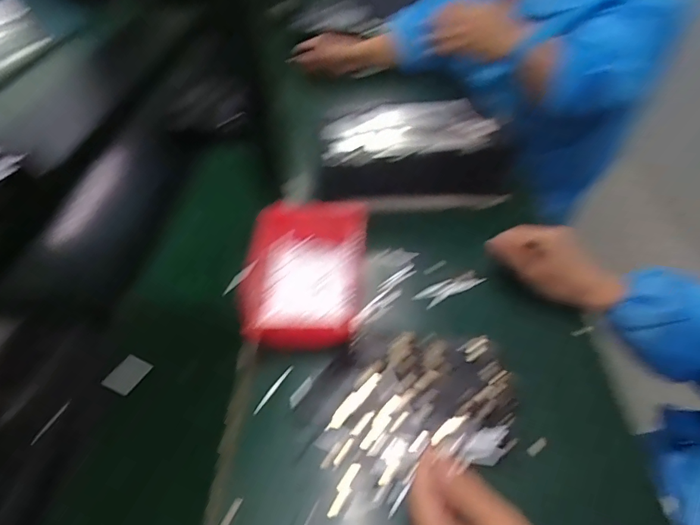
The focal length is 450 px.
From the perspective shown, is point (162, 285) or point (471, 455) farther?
point (162, 285)

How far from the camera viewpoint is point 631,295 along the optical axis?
44.7 centimetres

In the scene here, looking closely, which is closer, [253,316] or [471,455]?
[471,455]

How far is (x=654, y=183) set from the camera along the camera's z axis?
0.84 m

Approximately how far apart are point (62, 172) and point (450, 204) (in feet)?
2.15

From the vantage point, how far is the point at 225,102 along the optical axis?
0.78 m

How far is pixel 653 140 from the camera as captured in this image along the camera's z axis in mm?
739

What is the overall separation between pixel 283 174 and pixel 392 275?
1.147ft

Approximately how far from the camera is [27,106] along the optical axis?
3.847 ft

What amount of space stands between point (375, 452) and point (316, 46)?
85.6cm

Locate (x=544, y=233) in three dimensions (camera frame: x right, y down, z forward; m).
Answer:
(0.215, -0.032, 0.491)

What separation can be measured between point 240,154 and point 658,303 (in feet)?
2.19

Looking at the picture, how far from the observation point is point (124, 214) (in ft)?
2.60

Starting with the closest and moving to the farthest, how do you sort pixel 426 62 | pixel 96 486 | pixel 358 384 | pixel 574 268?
pixel 96 486, pixel 358 384, pixel 574 268, pixel 426 62

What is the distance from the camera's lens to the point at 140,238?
31.48 inches

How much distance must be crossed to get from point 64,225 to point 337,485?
654mm

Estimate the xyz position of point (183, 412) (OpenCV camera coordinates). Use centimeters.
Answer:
(-14.3, 12.8, 38.1)

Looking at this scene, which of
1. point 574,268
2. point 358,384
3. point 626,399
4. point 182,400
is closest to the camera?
point 182,400

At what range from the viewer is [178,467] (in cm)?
36.6

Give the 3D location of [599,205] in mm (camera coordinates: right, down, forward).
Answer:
(503, -116, 899)

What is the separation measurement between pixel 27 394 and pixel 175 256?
0.51m

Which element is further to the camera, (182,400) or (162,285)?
(162,285)

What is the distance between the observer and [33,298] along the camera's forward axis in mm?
719
